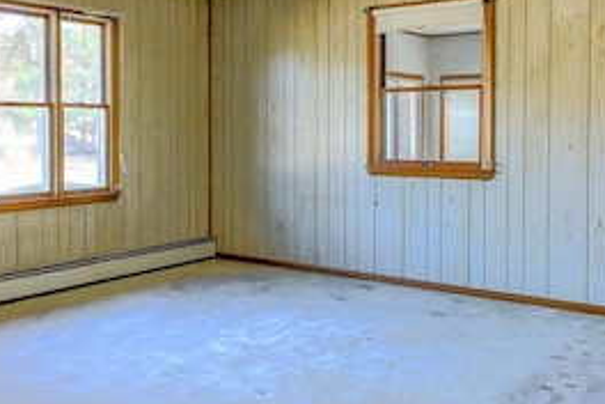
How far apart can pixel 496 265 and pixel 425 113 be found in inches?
183

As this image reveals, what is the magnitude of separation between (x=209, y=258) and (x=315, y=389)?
3.31 meters

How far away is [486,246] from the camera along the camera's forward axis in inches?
219

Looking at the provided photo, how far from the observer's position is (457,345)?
4370 millimetres

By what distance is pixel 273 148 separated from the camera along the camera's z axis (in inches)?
252

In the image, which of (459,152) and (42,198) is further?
(459,152)

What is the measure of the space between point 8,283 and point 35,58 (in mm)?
1596

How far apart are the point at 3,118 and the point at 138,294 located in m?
1.56

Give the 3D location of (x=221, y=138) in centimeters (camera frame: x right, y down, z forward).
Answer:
(-74, -57, 667)

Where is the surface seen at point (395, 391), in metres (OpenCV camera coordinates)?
(0.39, 0.84, 3.58)

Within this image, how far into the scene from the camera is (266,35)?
632 centimetres

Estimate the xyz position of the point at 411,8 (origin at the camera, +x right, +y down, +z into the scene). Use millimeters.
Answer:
(763, -1422, 5630)

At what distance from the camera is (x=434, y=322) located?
484 centimetres

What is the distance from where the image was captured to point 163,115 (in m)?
6.21

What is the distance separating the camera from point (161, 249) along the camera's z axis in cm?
624

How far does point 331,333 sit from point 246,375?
0.90 metres

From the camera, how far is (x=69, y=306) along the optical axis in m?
4.86

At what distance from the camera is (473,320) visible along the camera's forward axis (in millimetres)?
4938

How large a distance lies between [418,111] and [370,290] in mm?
4657
